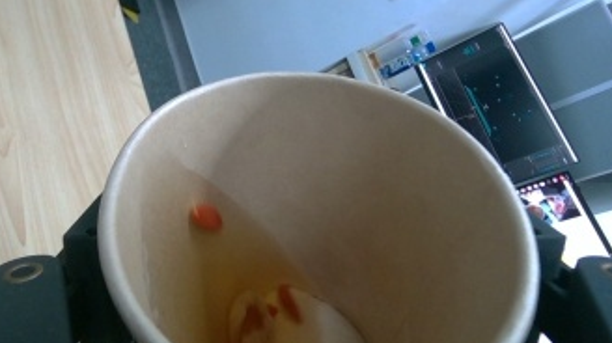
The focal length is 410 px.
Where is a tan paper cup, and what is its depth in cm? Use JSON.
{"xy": [362, 194], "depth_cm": 10.9}
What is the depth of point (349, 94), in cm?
9.6
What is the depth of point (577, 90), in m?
1.669
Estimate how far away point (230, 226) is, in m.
0.115
